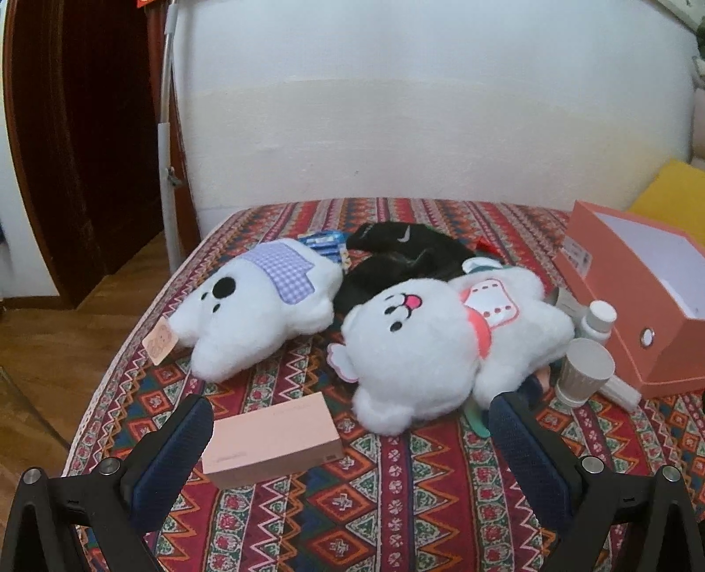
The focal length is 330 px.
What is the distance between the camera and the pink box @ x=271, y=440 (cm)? 23.3 centimeters or so.
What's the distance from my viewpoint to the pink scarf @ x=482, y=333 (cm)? Its depth is about 25.9 centimeters.
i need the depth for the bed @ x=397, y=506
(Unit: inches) Approximately 8.6 inches.
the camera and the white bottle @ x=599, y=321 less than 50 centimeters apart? Yes.
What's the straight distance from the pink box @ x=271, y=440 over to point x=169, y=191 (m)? About 0.707 meters, straight-line.
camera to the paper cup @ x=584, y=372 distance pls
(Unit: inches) 9.7 inches, roughly.
